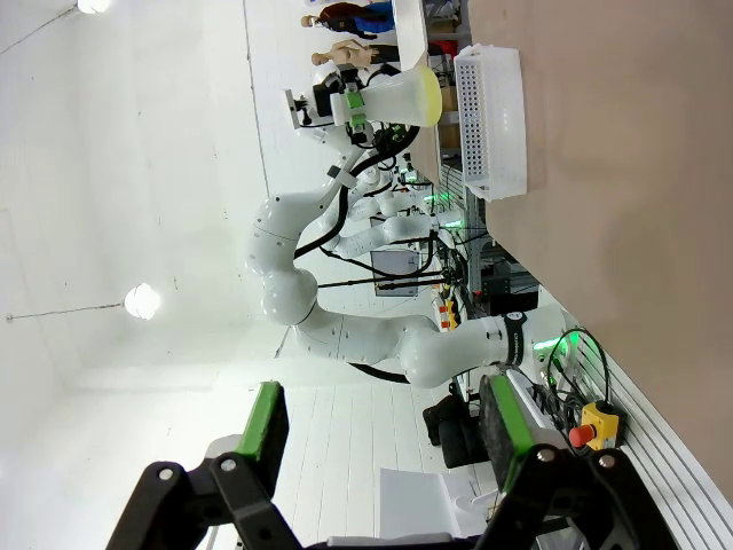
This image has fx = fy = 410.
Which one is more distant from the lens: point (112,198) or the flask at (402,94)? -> point (112,198)
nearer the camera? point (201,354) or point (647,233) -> point (647,233)
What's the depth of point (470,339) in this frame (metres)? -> around 0.89 metres
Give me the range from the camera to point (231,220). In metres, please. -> around 4.30 metres
